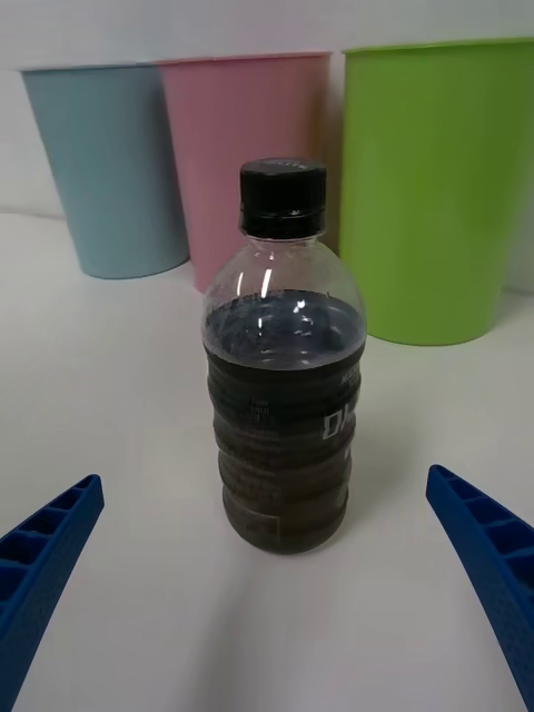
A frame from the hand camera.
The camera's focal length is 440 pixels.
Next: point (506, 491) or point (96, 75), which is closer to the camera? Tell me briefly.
Between point (96, 75) and point (506, 491), the nearer to the camera turns out to be point (506, 491).
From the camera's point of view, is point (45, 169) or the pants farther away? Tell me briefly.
I'd need a view that shows the pants, and this one doesn't.
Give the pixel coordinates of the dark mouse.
This image doesn't seem to have a dark mouse in it.
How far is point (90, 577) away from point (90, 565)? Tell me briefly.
In the real scene, point (90, 577) and point (90, 565) are separated by 7mm, point to point.
